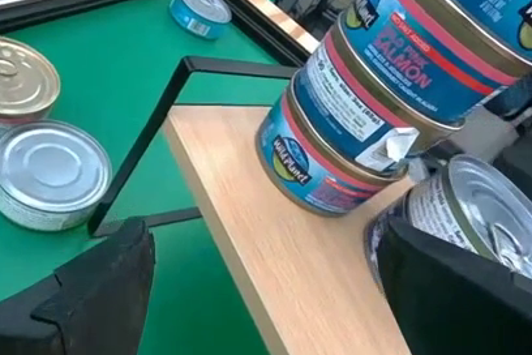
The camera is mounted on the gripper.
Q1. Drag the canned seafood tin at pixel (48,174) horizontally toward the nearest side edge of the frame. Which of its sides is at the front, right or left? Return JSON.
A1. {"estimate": "left"}

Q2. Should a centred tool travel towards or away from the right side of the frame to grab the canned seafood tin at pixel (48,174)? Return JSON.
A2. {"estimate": "away from"}

